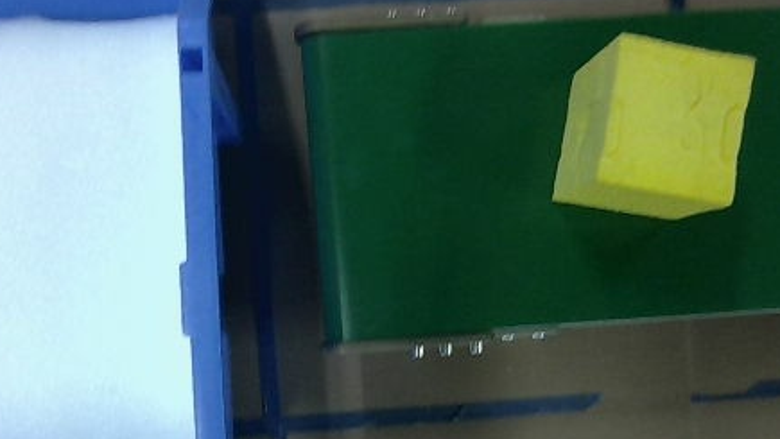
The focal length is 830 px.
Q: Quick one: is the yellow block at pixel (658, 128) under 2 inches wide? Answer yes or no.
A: No
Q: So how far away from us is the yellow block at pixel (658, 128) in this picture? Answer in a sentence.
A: The yellow block at pixel (658, 128) has a depth from the camera of 35.1 centimetres.
